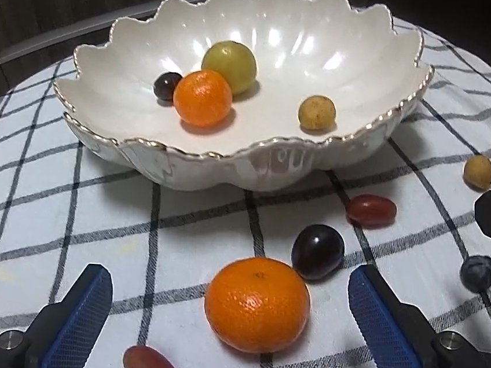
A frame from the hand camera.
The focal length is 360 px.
What's the tan longan at x=317, y=113's width?
a: 0.6 cm
b: 2.8 cm
c: 1.3 cm
b: 2.8 cm
Give me the depth of the big mandarin at x=257, y=305.
a: 13.4 cm
b: 25.5 cm
a: 13.4 cm
Identify the one closer to the camera: the dark plum at x=317, y=252 or the green plum at x=228, y=67.
a: the dark plum
b: the green plum
a: the dark plum
